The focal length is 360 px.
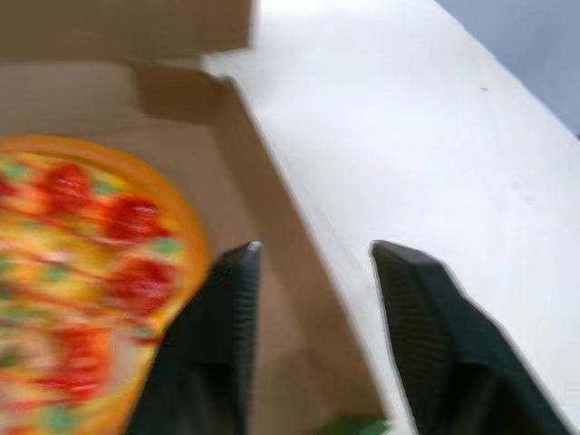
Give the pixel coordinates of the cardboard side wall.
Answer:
[290, 262]

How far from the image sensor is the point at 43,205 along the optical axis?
179 mm

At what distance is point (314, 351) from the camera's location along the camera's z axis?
0.636 feet

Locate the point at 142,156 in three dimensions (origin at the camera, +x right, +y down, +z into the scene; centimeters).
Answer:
(-9.8, -4.1, 23.4)

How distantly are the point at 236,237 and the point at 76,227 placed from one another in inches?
3.40

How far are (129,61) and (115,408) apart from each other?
0.189m

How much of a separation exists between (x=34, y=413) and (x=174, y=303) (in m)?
0.066

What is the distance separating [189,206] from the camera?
208mm

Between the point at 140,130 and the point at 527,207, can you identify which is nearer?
the point at 140,130

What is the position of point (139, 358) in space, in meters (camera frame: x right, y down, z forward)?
(-0.068, 0.062, 0.157)

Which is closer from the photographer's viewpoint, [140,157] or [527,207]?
[140,157]

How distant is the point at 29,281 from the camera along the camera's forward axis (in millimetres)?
159

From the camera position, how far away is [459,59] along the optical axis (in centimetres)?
44.1

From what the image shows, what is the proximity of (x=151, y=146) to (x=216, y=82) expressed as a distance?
6.1cm

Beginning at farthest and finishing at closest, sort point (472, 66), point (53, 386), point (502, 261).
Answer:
point (472, 66) → point (502, 261) → point (53, 386)

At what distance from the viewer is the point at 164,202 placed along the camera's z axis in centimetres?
19.9

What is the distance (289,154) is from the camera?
10.91 inches

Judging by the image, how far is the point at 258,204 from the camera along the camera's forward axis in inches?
8.88
